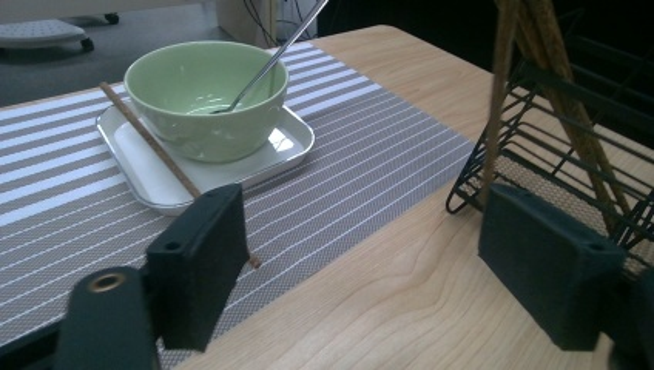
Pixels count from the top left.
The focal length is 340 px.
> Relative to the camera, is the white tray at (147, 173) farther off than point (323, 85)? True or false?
False
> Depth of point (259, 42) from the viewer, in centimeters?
162.3
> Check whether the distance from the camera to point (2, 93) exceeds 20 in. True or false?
True
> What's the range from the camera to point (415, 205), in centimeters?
27.6
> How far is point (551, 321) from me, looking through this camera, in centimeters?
7.5
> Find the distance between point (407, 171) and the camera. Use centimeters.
30.5
